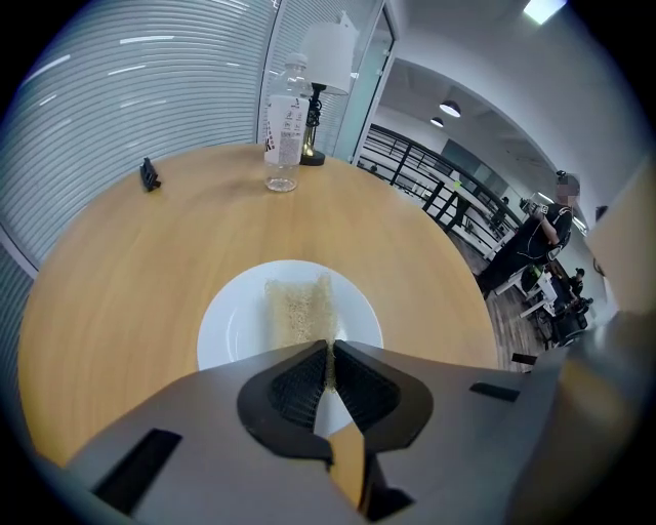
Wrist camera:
[request] Point to the white plate, then give the depth in inches.
[reply] [232, 323], 4.5 inches
[request] how far away is the surface at [275, 251] from the camera in this shot
[reply] Approximately 7.2 inches
[request] Determine the distance from the surface at [215, 220] to the surface at [209, 184].
[reply] Approximately 5.5 inches
